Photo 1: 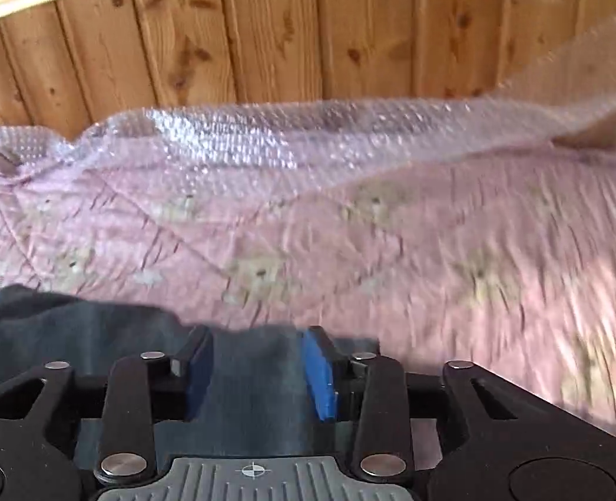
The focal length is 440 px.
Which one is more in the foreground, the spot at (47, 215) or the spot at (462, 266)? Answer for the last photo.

The spot at (462, 266)

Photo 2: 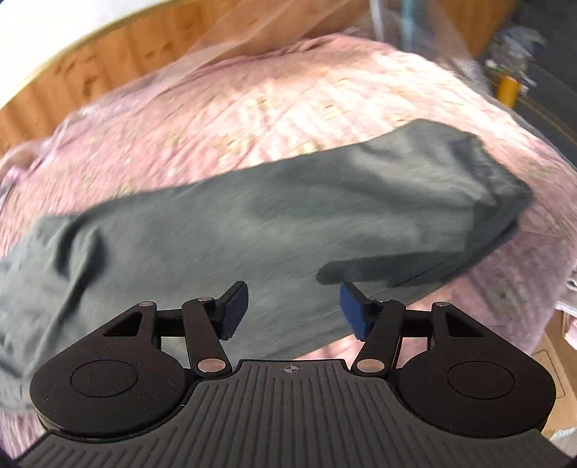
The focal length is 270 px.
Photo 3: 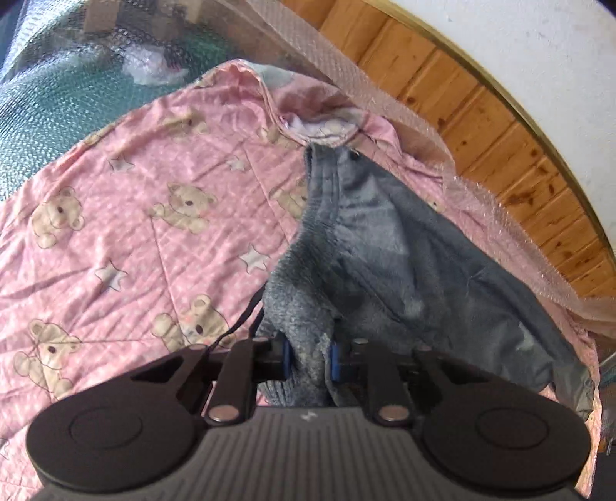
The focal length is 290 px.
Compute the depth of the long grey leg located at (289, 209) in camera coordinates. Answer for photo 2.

Approx. 28.4 centimetres

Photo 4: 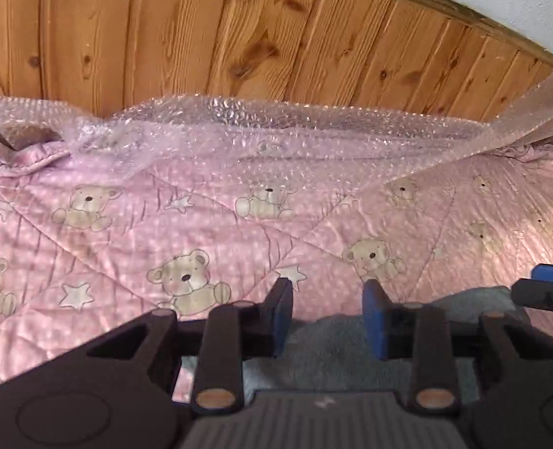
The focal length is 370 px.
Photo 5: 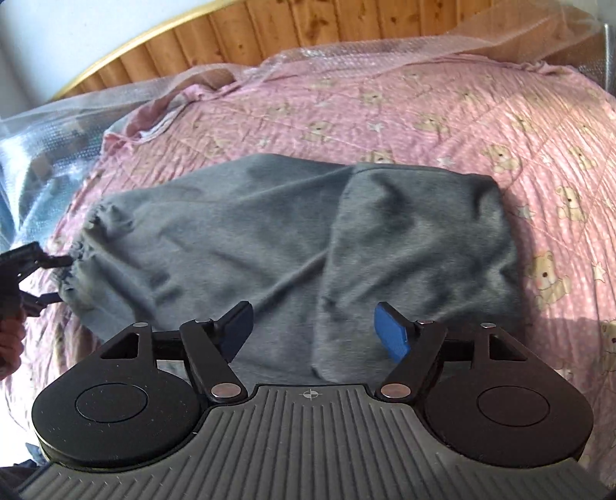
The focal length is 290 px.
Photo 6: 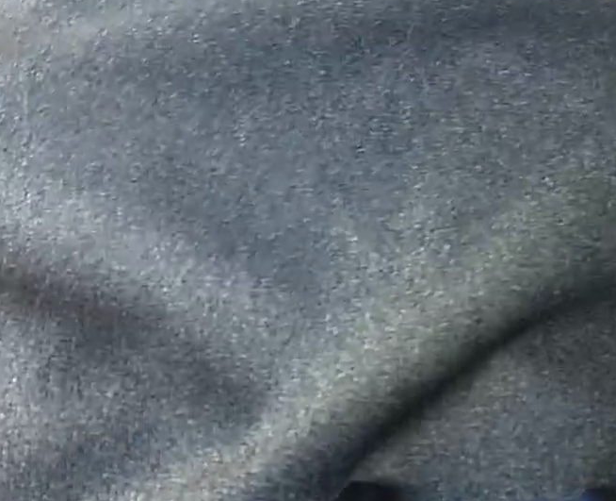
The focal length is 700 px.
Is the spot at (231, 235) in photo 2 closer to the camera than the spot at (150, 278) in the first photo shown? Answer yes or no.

Yes

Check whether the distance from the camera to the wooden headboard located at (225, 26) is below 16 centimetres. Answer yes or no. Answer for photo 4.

No

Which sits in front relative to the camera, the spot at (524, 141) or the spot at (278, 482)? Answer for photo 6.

The spot at (278, 482)

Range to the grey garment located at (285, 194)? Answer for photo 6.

Approx. 18.1 centimetres

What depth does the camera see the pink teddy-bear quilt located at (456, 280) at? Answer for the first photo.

Approx. 32.7 centimetres

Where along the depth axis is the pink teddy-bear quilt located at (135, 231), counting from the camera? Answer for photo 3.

Approx. 21.8 centimetres

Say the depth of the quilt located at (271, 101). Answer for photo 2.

Approx. 44.0 centimetres

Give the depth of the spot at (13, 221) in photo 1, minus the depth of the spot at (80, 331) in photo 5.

11.9 centimetres

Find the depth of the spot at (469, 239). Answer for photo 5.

Approx. 21.8 centimetres

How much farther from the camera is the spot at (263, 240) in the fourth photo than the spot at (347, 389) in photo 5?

27.1 centimetres

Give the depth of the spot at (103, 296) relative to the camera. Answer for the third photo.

Approx. 18.2 centimetres

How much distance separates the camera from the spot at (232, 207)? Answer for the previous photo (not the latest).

Approx. 31.2 centimetres

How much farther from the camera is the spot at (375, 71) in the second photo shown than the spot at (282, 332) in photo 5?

28.3 centimetres

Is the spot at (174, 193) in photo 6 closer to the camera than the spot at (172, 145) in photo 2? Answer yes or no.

Yes

